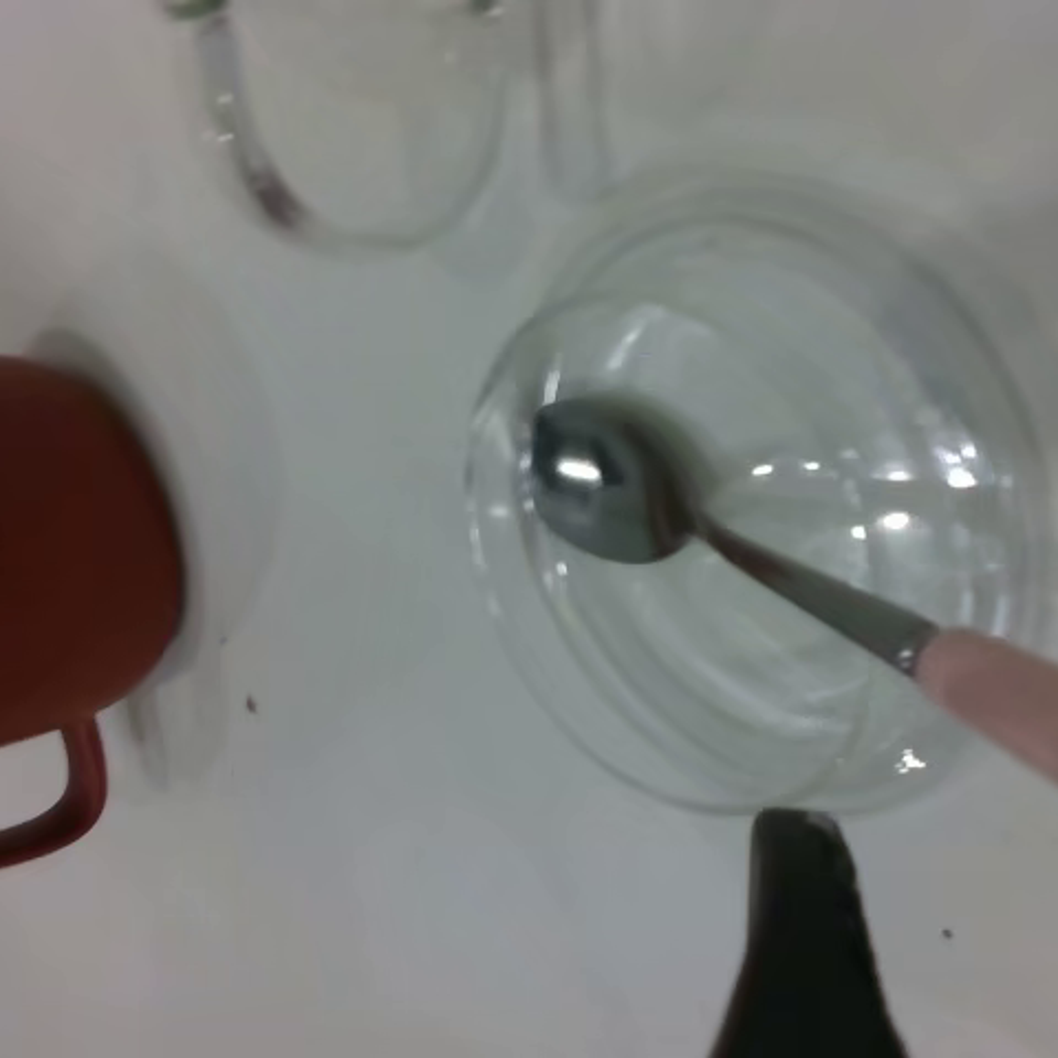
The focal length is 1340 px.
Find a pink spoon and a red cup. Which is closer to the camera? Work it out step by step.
Pink spoon: at (807, 578), depth ≈ 18.5 cm
Red cup: at (3, 563), depth ≈ 28.4 cm
Depths: 18.5 < 28.4
Answer: pink spoon
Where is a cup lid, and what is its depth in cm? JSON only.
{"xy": [752, 497], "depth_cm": 19.4}
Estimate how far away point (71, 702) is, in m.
0.31
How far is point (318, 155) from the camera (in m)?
0.24
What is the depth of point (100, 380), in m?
0.32
